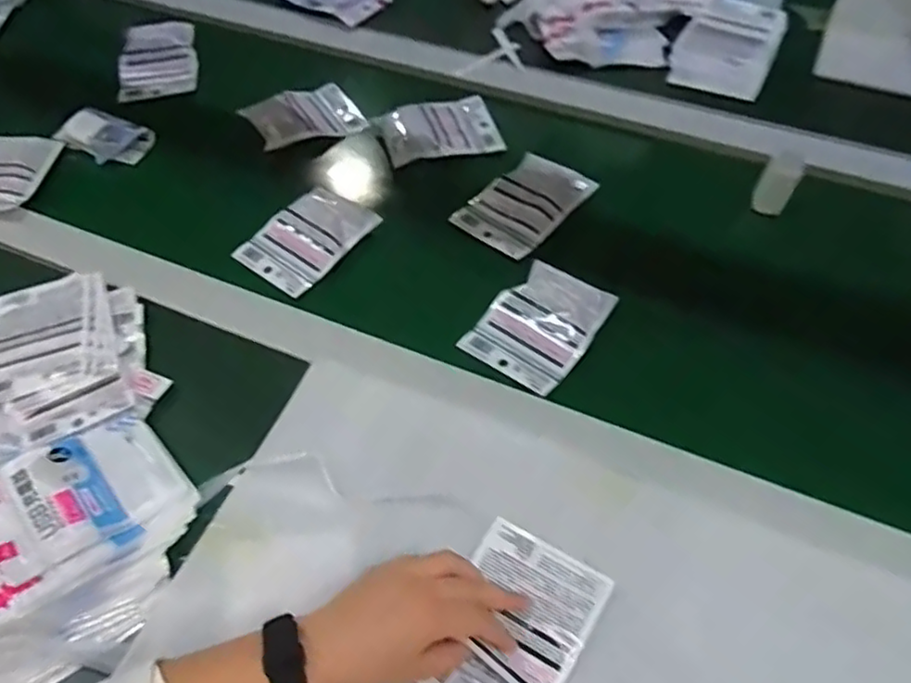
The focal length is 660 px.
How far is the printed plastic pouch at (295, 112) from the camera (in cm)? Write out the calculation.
Edge pixels: (238, 110), (368, 122)
Real size ~ 15.5 cm
Size in pixels = sqrt((368 - 238)**2 + (122 - 110)**2) = 131 px
Depth = focal length * real size / size in pixels = 660 * 15.5 / 131 = 78.1 cm
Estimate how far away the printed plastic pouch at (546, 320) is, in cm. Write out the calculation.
Edge pixels: (569, 274), (505, 376)
Real size ~ 11.2 cm
Size in pixels = sqrt((569 - 505)**2 + (376 - 274)**2) = 120 px
Depth = focal length * real size / size in pixels = 660 * 11.2 / 120 = 61.6 cm
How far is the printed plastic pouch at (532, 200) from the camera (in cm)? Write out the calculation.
Edge pixels: (449, 221), (597, 184)
Real size ~ 16.1 cm
Size in pixels = sqrt((597 - 449)**2 + (221 - 184)**2) = 153 px
Depth = focal length * real size / size in pixels = 660 * 16.1 / 153 = 69.5 cm
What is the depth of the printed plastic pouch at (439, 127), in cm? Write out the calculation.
Edge pixels: (382, 139), (494, 121)
Real size ~ 13.2 cm
Size in pixels = sqrt((494 - 382)**2 + (139 - 121)**2) = 113 px
Depth = focal length * real size / size in pixels = 660 * 13.2 / 113 = 77.1 cm
